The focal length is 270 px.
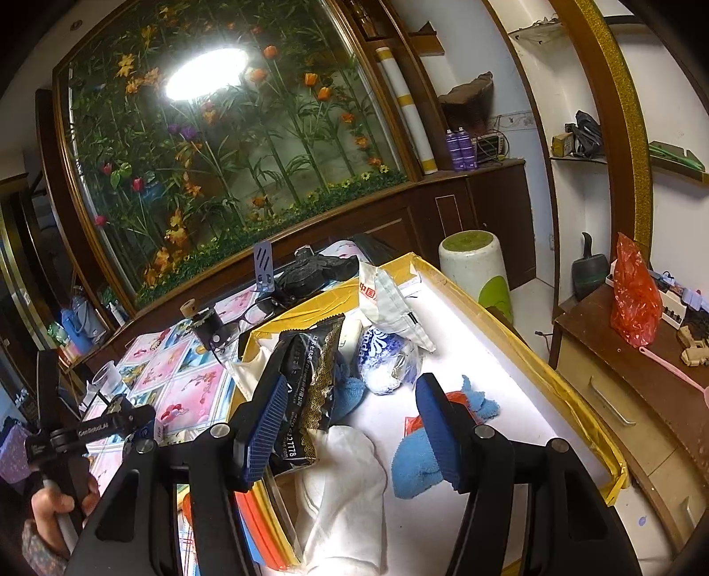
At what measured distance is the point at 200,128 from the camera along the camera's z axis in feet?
3.27

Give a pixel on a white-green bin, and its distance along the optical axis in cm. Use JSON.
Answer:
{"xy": [479, 270], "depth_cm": 99.1}

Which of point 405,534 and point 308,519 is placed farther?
point 308,519

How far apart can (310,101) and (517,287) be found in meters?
1.56

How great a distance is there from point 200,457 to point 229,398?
0.28 metres

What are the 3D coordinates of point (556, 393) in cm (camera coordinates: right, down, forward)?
(11.6, 4.9, 11.5)

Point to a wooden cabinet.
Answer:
(621, 381)

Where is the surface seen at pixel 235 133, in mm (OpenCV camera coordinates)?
(-569, -859, 1068)

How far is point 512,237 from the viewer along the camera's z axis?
127.2 centimetres

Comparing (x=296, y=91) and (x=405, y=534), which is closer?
(x=405, y=534)

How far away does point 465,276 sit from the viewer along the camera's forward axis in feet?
3.36

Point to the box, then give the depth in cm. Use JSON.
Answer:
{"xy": [509, 341], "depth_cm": 16.0}

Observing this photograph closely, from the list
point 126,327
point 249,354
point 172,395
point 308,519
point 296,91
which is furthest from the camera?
point 126,327

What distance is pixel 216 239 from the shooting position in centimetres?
130.1

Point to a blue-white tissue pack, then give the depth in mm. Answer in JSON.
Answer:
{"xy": [386, 359], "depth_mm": 221}

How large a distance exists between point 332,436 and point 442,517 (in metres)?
0.09

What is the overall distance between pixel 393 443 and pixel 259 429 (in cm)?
13.2

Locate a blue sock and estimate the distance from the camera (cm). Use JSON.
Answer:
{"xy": [412, 461], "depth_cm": 13.7}

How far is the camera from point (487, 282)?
3.316 feet

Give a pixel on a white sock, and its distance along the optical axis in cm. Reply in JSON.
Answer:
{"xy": [341, 488], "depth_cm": 13.9}

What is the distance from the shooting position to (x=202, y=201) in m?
1.18

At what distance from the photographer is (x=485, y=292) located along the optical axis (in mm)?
1033

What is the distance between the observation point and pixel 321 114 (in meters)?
1.12
